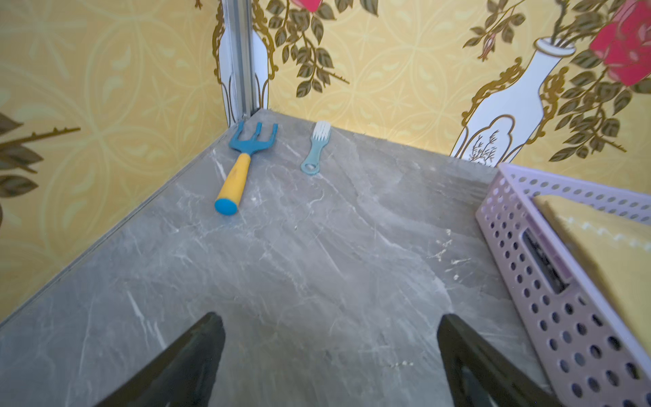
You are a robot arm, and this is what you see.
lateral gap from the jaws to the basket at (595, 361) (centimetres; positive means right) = 19.2
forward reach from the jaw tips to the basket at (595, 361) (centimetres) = 3.3
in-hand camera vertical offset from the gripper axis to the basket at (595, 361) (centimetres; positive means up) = -8.3
